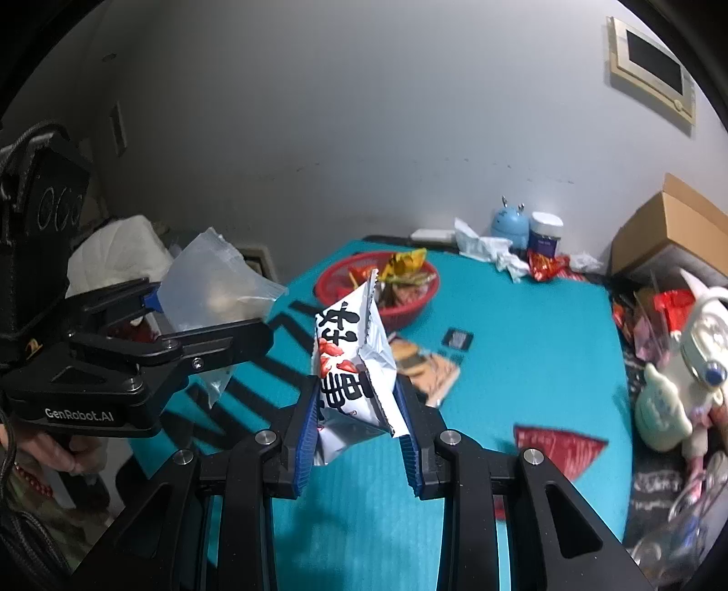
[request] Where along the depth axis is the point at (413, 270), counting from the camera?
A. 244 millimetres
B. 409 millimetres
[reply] B.
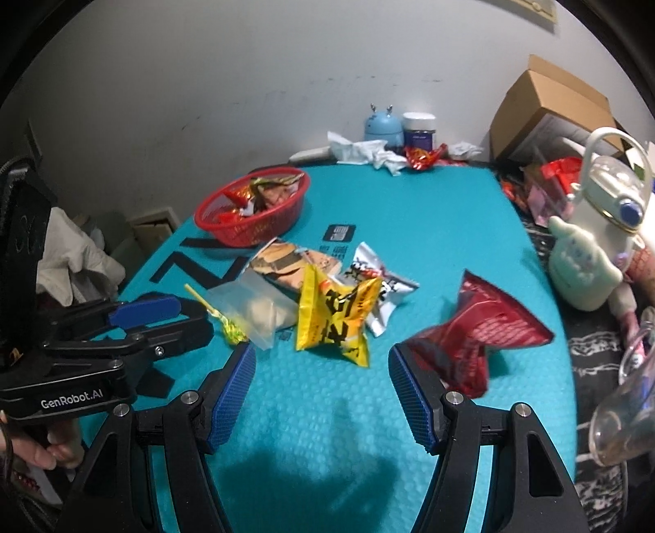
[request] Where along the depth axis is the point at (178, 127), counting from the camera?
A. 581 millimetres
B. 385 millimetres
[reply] A.
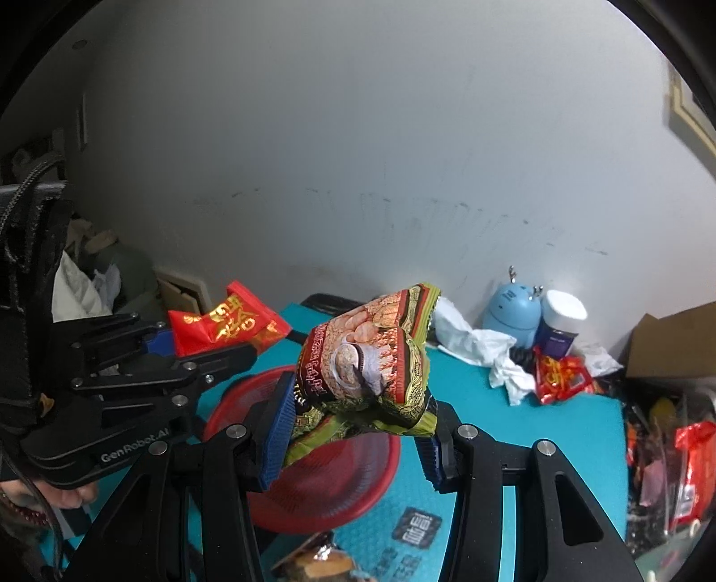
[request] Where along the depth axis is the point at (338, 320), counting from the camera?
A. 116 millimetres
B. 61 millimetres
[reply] A.
